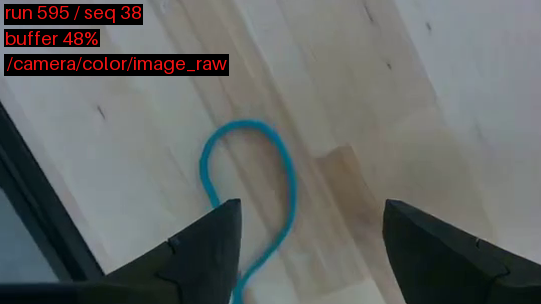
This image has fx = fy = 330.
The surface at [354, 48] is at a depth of 102 mm.
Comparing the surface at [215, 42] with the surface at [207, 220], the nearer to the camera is the surface at [207, 220].
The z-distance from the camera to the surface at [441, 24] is 96 mm.
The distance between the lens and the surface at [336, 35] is 103 mm.
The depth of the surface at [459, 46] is 96 mm.
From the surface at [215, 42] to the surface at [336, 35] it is 40 mm.
